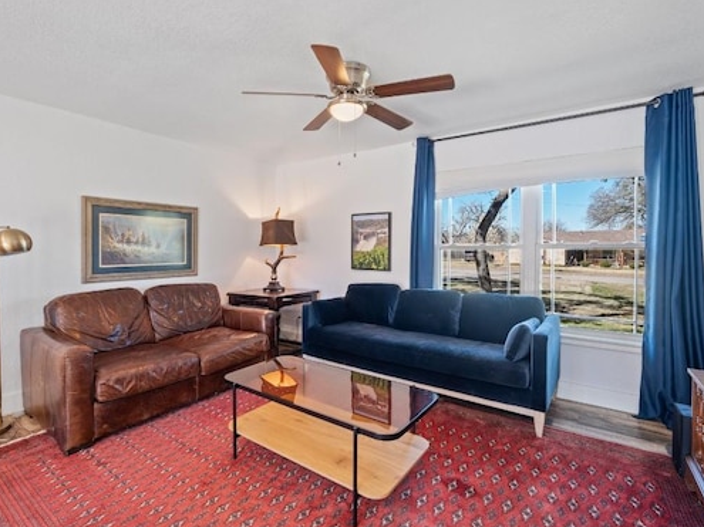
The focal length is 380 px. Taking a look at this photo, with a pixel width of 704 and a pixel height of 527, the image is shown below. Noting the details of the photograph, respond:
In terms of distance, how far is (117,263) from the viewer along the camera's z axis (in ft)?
11.2

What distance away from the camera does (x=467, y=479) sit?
2190mm

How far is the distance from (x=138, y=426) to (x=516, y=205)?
3713 mm

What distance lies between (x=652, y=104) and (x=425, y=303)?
2333 mm

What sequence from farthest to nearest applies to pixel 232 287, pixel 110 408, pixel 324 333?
pixel 232 287, pixel 324 333, pixel 110 408

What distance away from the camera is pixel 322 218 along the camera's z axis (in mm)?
4849

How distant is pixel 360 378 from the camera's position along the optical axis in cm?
259

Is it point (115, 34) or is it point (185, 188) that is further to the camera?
point (185, 188)

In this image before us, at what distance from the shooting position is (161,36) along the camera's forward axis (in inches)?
77.3

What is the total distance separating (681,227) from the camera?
2.88 m

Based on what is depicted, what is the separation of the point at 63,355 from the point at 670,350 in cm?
412

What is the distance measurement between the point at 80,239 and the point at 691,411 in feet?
14.6

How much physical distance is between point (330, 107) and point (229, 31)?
2.21ft

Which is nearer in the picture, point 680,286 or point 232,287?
point 680,286

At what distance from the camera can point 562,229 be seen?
11.7 feet

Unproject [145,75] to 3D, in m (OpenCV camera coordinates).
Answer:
(-1.39, -1.26, 2.42)

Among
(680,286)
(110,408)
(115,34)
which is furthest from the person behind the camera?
(680,286)

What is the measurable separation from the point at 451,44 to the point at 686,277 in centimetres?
235

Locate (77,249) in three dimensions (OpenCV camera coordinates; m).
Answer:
(-2.41, -0.13, 3.16)

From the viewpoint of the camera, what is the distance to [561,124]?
3.40m

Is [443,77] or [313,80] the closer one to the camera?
[443,77]

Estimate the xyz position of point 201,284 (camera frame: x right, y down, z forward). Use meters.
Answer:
(-1.59, 0.22, 3.89)

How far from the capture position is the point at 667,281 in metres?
2.94
